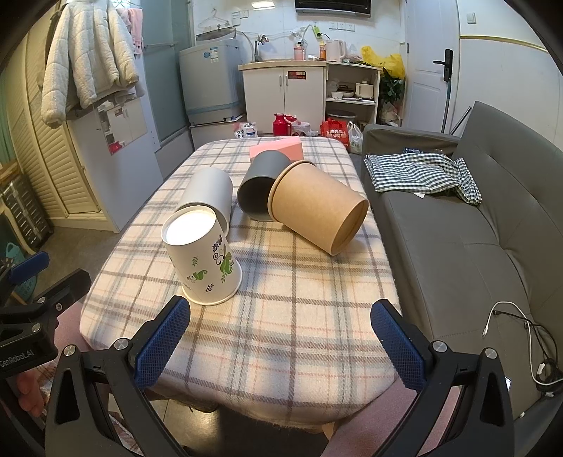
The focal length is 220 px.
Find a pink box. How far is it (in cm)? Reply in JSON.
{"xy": [290, 146], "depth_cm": 36.5}
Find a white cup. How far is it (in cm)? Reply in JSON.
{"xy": [208, 270], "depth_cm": 18.4}
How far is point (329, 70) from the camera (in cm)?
154.0
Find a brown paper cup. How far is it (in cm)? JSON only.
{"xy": [308, 200], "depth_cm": 21.9}
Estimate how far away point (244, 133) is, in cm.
175.3
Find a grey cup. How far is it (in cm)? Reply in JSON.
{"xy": [268, 164], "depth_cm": 28.2}
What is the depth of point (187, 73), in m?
1.397
